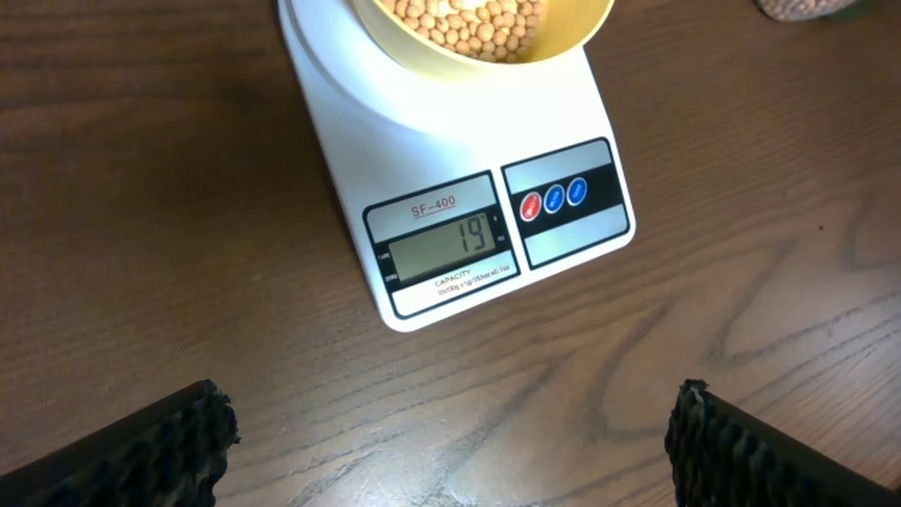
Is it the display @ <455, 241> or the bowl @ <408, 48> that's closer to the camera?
the bowl
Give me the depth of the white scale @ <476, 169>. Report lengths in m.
0.226 m
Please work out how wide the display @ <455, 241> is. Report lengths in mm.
18 mm
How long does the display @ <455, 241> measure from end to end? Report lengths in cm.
5.0 cm
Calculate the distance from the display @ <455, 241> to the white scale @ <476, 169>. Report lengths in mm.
37 mm
